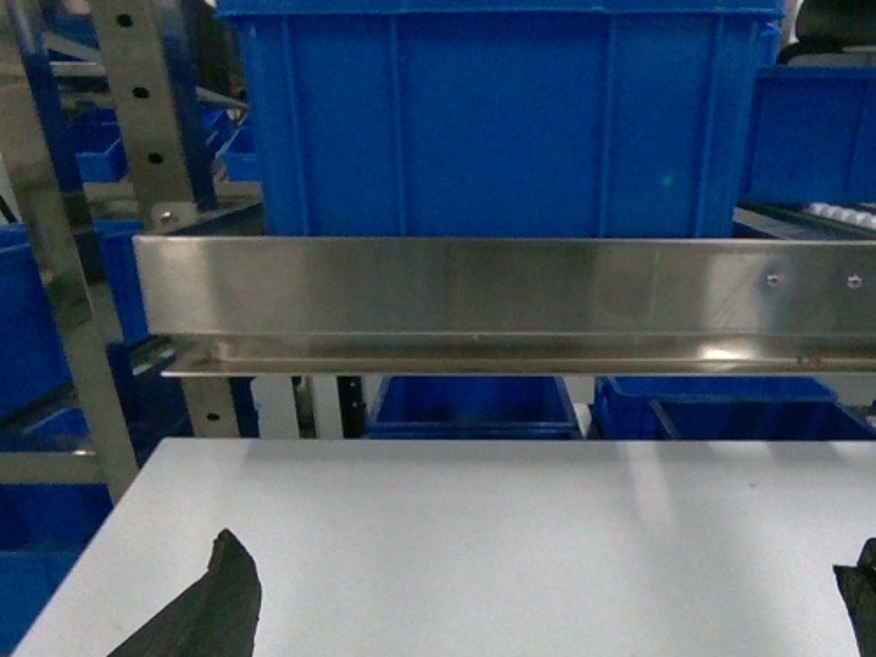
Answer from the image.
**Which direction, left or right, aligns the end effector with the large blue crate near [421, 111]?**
left

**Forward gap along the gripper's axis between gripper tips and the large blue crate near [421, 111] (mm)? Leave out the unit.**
424

